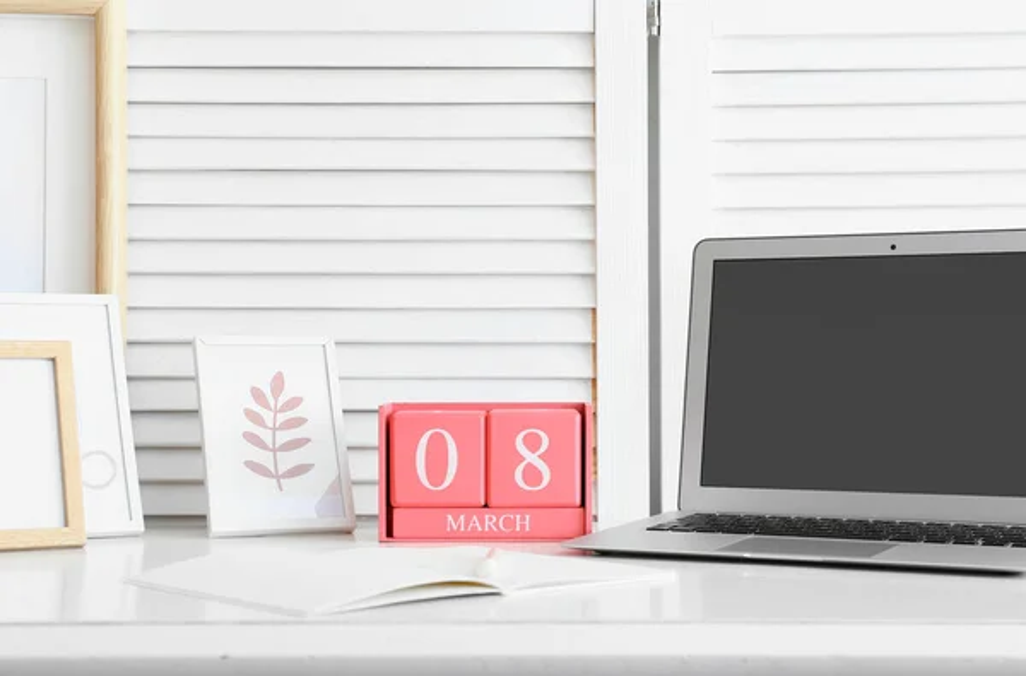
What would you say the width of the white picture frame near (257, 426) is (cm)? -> 11
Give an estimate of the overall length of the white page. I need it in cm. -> 32
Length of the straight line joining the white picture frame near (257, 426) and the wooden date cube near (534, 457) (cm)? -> 22
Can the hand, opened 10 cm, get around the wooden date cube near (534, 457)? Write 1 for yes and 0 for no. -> 1
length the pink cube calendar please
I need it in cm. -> 15
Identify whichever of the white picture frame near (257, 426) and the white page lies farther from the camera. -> white picture frame
